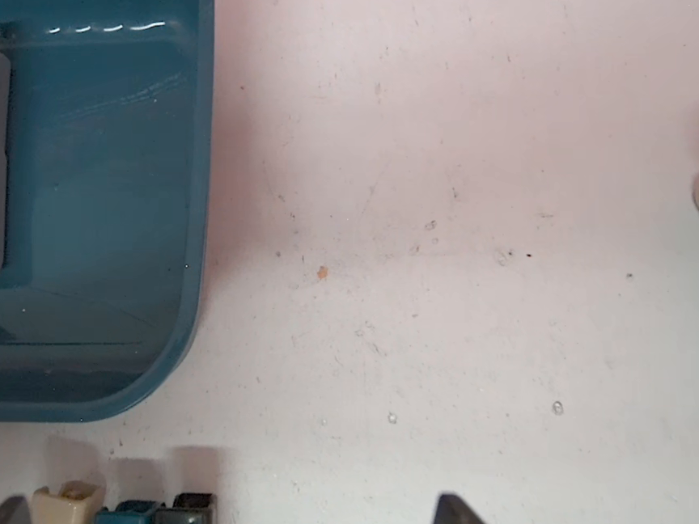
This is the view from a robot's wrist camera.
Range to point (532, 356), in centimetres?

29.9

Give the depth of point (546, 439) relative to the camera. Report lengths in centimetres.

29.1

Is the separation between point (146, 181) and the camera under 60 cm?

Yep.

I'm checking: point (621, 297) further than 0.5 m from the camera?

Nope.

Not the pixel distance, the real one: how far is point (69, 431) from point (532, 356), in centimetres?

24.5

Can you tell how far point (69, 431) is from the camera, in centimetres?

28.0

